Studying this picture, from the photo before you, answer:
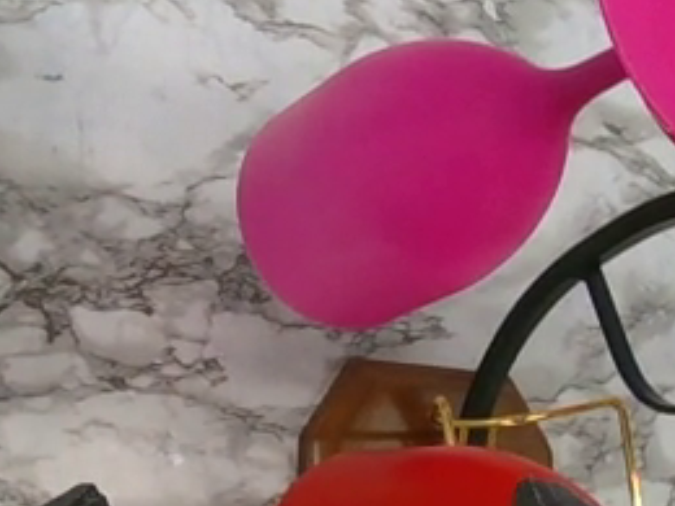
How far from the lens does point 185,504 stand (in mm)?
406

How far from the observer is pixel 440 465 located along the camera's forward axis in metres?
0.27

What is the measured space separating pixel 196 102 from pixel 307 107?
15.5cm

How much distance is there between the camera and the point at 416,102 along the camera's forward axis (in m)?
0.28

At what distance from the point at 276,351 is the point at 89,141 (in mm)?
117

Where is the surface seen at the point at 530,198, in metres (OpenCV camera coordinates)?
(0.054, -0.015, 0.287)

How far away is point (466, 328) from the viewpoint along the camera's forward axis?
1.644 ft

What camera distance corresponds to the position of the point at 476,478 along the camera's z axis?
258mm

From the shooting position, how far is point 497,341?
1.394 ft

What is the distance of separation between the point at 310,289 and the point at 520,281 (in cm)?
23.3

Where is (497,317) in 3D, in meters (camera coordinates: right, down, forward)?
(0.081, 0.033, 0.514)

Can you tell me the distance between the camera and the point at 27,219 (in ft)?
1.33

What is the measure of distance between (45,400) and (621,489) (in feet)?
1.00

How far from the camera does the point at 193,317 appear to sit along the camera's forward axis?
0.43 m

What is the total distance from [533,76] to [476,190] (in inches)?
1.30

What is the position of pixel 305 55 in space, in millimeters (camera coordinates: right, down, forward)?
(-15, -91, 494)

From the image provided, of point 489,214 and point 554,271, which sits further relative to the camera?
point 554,271

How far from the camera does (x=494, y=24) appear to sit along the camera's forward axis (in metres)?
0.56

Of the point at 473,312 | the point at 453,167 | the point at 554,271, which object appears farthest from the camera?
the point at 473,312

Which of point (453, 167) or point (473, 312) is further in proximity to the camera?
point (473, 312)

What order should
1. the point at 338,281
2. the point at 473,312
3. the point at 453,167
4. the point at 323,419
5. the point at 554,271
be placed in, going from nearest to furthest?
the point at 453,167 → the point at 338,281 → the point at 554,271 → the point at 323,419 → the point at 473,312

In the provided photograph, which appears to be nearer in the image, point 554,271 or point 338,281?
point 338,281

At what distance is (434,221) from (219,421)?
0.577 feet
